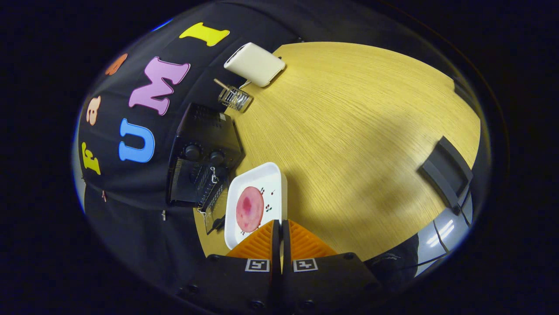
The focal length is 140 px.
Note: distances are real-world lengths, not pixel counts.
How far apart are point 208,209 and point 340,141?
1.690 ft

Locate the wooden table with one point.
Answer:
(349,131)

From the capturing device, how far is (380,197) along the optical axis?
150mm

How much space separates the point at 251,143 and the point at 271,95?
0.17 metres

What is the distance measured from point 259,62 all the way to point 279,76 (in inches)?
3.42

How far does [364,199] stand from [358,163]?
5.7 cm

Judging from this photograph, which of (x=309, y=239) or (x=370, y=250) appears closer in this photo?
(x=309, y=239)

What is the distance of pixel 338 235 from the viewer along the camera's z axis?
17.3 cm

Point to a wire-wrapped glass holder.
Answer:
[235,98]

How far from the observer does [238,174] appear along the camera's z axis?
0.39 metres

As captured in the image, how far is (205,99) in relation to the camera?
0.64m

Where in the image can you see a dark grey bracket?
(445, 173)

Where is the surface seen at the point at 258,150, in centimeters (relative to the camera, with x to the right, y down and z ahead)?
(-6.1, -3.5, 34.5)

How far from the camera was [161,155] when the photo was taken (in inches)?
27.42

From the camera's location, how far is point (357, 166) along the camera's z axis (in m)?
0.18

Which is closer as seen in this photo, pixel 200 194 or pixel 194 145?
pixel 194 145

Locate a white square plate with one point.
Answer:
(266,179)

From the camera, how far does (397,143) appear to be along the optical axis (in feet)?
0.48

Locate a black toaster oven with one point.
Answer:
(201, 144)

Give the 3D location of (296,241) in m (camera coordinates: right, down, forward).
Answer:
(0.011, 0.075, 0.103)

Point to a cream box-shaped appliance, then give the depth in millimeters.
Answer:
(255,63), 306 millimeters

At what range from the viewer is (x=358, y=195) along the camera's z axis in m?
0.17

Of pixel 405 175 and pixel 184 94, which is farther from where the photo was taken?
pixel 184 94
